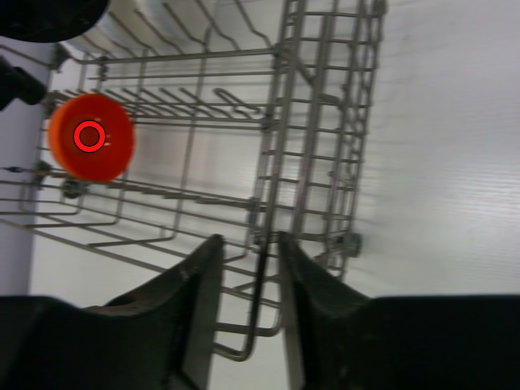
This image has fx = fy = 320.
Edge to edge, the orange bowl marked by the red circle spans 11 cm.
